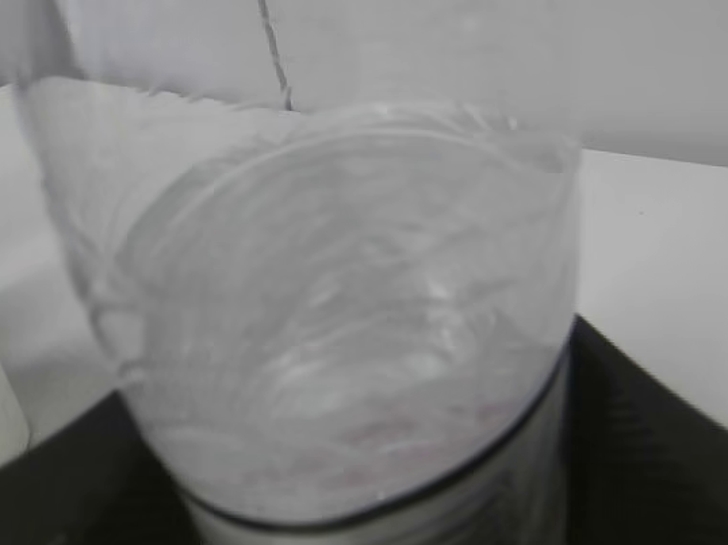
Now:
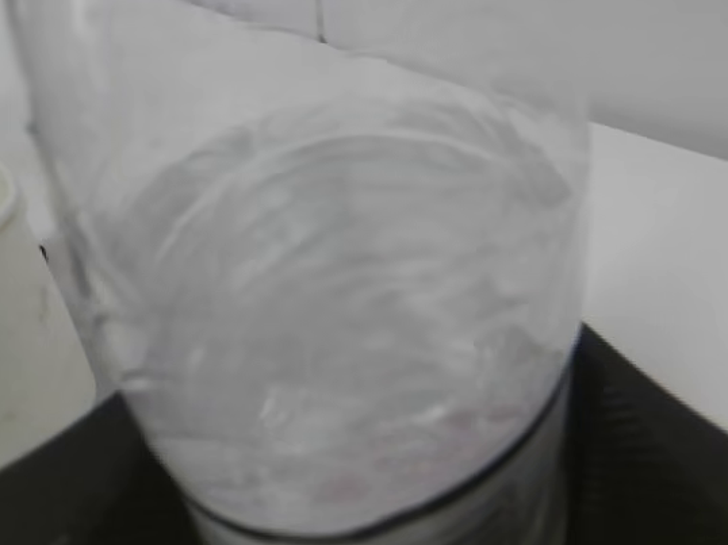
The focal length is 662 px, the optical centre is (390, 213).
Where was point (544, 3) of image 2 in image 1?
[491, 30]
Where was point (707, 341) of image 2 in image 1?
[696, 332]
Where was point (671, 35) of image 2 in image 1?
[618, 43]
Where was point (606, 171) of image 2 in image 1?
[576, 183]
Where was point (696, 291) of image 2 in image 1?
[679, 285]
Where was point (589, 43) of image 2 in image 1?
[541, 63]
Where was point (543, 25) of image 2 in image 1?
[493, 51]
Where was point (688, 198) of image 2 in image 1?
[660, 198]
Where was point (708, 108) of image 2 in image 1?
[667, 110]
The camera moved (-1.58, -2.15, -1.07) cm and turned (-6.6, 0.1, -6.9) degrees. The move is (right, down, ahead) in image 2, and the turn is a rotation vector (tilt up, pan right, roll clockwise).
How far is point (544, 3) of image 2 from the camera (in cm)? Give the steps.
In image 1: (491, 30)
Lens distortion: small
With the camera's turn undone = (491, 30) rotated by (6.6, -0.1, 6.9) degrees = (520, -41)
Disparity in y = -41 - 3 = -44 px
Pixels from centre = -41 - 213 = -254 px
Depth = (focal length * move down - pixels from centre * move ahead) / disparity = (662 * (-2.15) - (-254) * (-1.07)) / (-44) = (-1423.3 - 271.78) / (-44) = -1695.08 / (-44) = 38.5 cm
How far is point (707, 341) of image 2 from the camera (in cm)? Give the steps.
In image 1: (696, 332)
Lens distortion: small
With the camera's turn undone = (696, 332) rotated by (6.6, -0.1, 6.9) degrees = (678, 290)
Disparity in y = 290 - 341 = -51 px
Pixels from centre = 290 - 213 = 77 px
Depth = (focal length * move down - pixels from centre * move ahead) / disparity = (662 * (-2.15) - 77 * (-1.07)) / (-51) = (-1423.3 - (-82.39)) / (-51) = -1340.91 / (-51) = 26.3 cm
